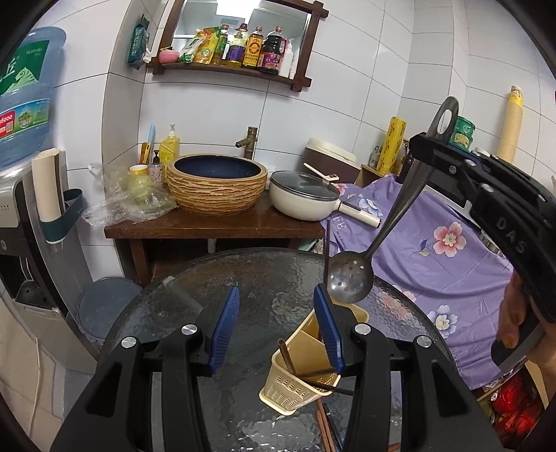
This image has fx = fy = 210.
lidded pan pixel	<304, 200>
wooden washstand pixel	<215, 226>
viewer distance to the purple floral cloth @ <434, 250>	74.7 cm
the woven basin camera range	62.0 cm
